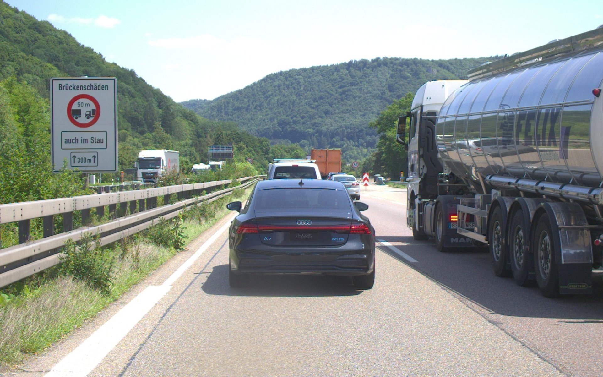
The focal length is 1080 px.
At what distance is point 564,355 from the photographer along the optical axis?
9018 millimetres

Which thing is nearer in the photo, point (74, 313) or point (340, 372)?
point (340, 372)

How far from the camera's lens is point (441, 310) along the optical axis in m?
11.9

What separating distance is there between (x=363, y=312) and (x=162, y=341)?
3016 mm

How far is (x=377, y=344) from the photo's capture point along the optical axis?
9.60 meters

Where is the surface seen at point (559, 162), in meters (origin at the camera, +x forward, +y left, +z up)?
(13.61, -3.29, 0.27)

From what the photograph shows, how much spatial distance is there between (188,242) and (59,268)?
8489 mm

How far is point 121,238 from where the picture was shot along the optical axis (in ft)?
53.8

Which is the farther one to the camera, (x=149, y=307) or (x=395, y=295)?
(x=395, y=295)

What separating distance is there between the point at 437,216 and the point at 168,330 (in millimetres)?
10502

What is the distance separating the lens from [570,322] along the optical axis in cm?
1122

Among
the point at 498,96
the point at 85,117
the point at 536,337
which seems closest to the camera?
the point at 536,337

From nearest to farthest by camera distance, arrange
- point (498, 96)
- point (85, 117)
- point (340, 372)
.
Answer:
point (340, 372)
point (498, 96)
point (85, 117)

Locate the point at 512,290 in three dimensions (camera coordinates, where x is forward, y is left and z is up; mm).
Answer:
(14153, -2797, -1380)

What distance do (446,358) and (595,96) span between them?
4590 mm

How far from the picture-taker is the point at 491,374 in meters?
8.22

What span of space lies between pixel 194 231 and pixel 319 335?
44.9 feet

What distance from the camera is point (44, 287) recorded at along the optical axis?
474 inches

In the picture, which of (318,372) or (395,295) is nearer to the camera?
(318,372)

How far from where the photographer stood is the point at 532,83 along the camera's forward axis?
51.4 ft

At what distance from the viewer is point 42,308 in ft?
32.4

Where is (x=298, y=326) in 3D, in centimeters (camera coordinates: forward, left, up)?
(1074, 1, -141)

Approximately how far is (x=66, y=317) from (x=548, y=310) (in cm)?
539
